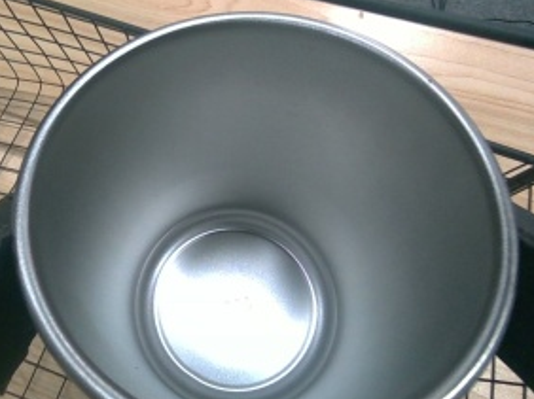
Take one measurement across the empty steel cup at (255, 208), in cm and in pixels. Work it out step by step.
Actual size ≈ 7.9 cm
Opposite edges: (14, 208), (512, 208)
Size in pixels = 512 - 14 = 498 px
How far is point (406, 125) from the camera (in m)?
0.080
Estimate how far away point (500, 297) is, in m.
0.061
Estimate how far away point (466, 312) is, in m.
0.066
